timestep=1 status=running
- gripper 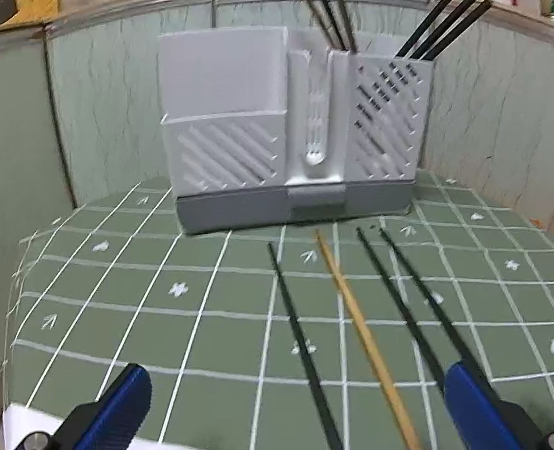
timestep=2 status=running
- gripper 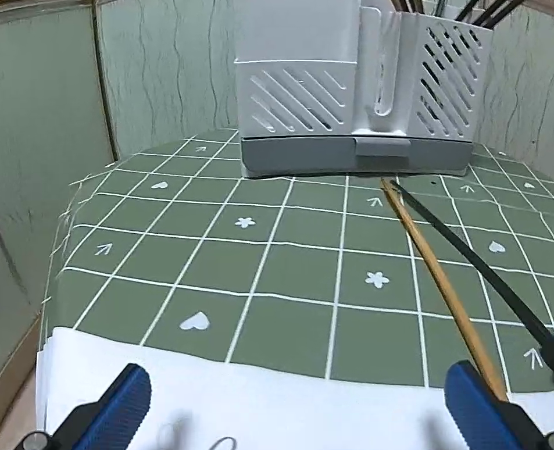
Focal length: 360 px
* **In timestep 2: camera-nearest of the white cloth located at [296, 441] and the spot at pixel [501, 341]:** the white cloth located at [296, 441]
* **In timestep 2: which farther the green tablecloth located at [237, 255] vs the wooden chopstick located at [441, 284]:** the green tablecloth
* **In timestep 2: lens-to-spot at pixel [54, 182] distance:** 71.8 cm
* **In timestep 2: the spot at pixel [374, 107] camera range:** 31.1 cm
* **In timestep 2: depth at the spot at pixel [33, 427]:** 52.2 cm
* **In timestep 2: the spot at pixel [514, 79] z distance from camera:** 60.8 cm
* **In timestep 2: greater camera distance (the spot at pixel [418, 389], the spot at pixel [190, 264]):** the spot at pixel [190, 264]
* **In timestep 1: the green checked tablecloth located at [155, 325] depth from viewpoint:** 23.0 cm
